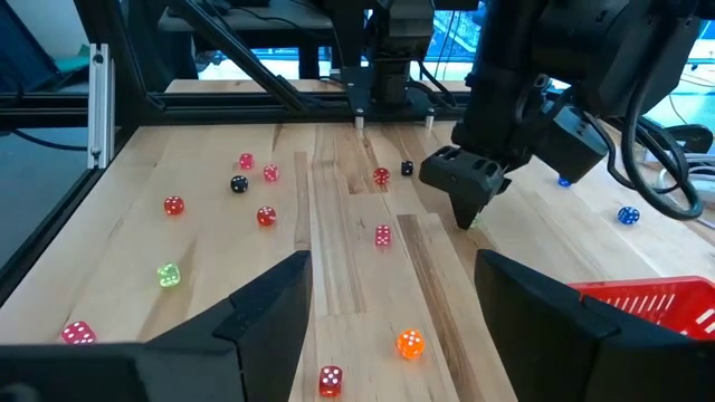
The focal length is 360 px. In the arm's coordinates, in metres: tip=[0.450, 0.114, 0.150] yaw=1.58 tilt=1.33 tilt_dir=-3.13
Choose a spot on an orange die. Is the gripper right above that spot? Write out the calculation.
Orange die: at (410, 341)
Going straight down, the gripper lands: below the image
Offset right in the image ≈ 0.022 m
Offset up in the image ≈ 0.070 m
Image right, in the arm's axes = (cos(yaw), sin(yaw)) = (cos(1.58), sin(1.58)) = (-0.009, 1.000)
Image up, in the arm's axes = (-sin(yaw), cos(yaw)) = (-1.000, -0.009)
Move = offset right * image right + offset up * image up = 0.022 * (-0.009, 1.000) + 0.070 * (-1.000, -0.009) = (-0.070, 0.021) m
Goal = tip + move = (0.450, 0.114) + (-0.070, 0.021) = (0.380, 0.135) m
Distance to move = sqrt((-0.070)^2 + 0.021^2) = 0.073 m
Lined up (within 0.02 m)? 0.073 >= 0.02, so no
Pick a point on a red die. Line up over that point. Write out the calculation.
Red die: at (78, 334)
Going straight down, the gripper lands: below the image
Offset right in the image ≈ -0.199 m
Offset up in the image ≈ 0.064 m
Image right, in the arm's axes = (cos(yaw), sin(yaw)) = (cos(1.58), sin(1.58)) = (-0.009, 1.000)
Image up, in the arm's axes = (-sin(yaw), cos(yaw)) = (-1.000, -0.009)
Move = offset right * image right + offset up * image up = -0.199 * (-0.009, 1.000) + 0.064 * (-1.000, -0.009) = (-0.062, -0.200) m
Goal = tip + move = (0.450, 0.114) + (-0.062, -0.200) = (0.388, -0.086) m
Distance to move = sqrt((-0.062)^2 + (-0.200)^2) = 0.209 m
Already lined up (within 0.02 m)? 0.209 >= 0.02, so no
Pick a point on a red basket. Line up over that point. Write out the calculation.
Red basket: at (671, 302)
Going straight down, the gripper lands: below the image
Offset right in the image ≈ 0.206 m
Offset up in the image ≈ 0.088 m
Image right, in the arm's axes = (cos(yaw), sin(yaw)) = (cos(1.58), sin(1.58)) = (-0.009, 1.000)
Image up, in the arm's axes = (-sin(yaw), cos(yaw)) = (-1.000, -0.009)
Move = offset right * image right + offset up * image up = 0.206 * (-0.009, 1.000) + 0.088 * (-1.000, -0.009) = (-0.090, 0.205) m
Goal = tip + move = (0.450, 0.114) + (-0.090, 0.205) = (0.360, 0.319) m
Distance to move = sqrt((-0.090)^2 + 0.205^2) = 0.224 m
Already lined up (within 0.02 m)? 0.224 >= 0.02, so no
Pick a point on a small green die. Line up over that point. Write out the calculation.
Small green die: at (170, 277)
Going straight down, the gripper lands: below the image
Offset right in the image ≈ -0.164 m
Offset up in the image ≈ 0.120 m
Image right, in the arm's axes = (cos(yaw), sin(yaw)) = (cos(1.58), sin(1.58)) = (-0.009, 1.000)
Image up, in the arm's axes = (-sin(yaw), cos(yaw)) = (-1.000, -0.009)
Move = offset right * image right + offset up * image up = -0.164 * (-0.009, 1.000) + 0.120 * (-1.000, -0.009) = (-0.119, -0.165) m
Goal = tip + move = (0.450, 0.114) + (-0.119, -0.165) = (0.331, -0.051) m
Distance to move = sqrt((-0.119)^2 + (-0.165)^2) = 0.203 m
Already lined up (within 0.02 m)? 0.203 >= 0.02, so no
